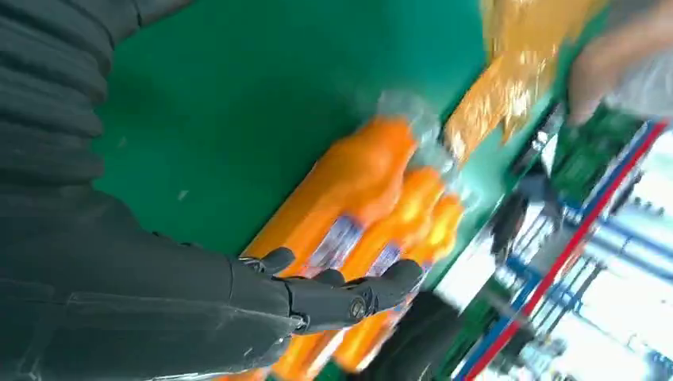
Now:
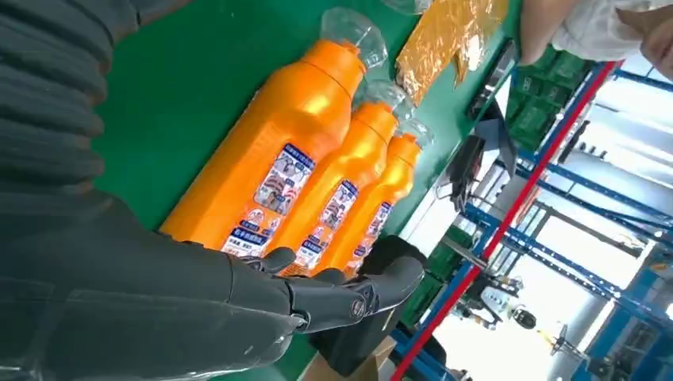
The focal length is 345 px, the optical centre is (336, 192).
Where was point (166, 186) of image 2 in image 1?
[229, 244]
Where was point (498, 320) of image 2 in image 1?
[539, 380]
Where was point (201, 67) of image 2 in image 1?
[271, 143]
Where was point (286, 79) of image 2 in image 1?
[343, 154]
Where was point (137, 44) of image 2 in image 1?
[224, 128]
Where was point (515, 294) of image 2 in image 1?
[559, 355]
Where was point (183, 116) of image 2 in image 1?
[252, 184]
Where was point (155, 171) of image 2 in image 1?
[222, 231]
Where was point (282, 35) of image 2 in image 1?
[342, 112]
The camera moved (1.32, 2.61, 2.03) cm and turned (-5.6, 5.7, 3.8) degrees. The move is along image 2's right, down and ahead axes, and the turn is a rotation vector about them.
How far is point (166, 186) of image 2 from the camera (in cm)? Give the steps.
Match in image 1: (229, 244)
Lens distortion: small
With the camera's turn undone = (229, 244) rotated by (5.6, -5.7, -3.8) degrees = (194, 219)
Disparity in y = 219 - 186 = 33 px
Pixels from centre = 219 - 192 = 27 px
Depth = (focal length · move down - pixels from centre · move ahead) / disparity = (345 · 2.61 - 27 · 2.03) / 33 = (900.45 - 54.81) / 33 = 845.64 / 33 = 25.6 cm
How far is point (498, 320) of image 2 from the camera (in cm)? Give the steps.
Match in image 1: (539, 380)
Lens distortion: small
With the camera's turn undone = (539, 380) rotated by (5.6, -5.7, -3.8) degrees = (497, 319)
Disparity in x = 497 - 498 = -1 px, too small to triangulate
Depth by eye ≈ 375.3 cm
